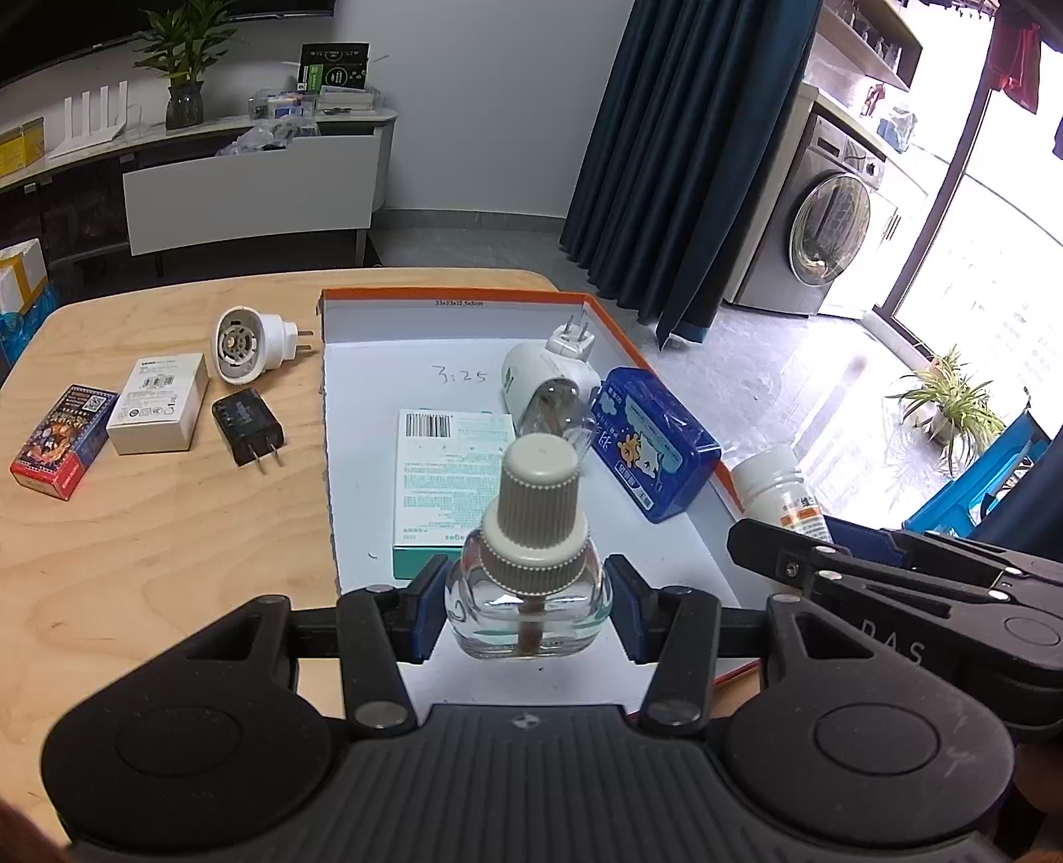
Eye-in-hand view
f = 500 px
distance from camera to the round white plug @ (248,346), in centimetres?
Roughly 30.7 cm from the viewpoint.
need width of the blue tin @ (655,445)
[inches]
Around 2.6 in, I'd say.
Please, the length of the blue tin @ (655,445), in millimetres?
95 mm or so.
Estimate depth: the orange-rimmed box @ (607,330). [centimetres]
It's about 40.2 cm away.
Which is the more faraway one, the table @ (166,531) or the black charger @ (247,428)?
It's the black charger.
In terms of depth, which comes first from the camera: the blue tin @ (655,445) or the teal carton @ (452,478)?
Should be the teal carton.
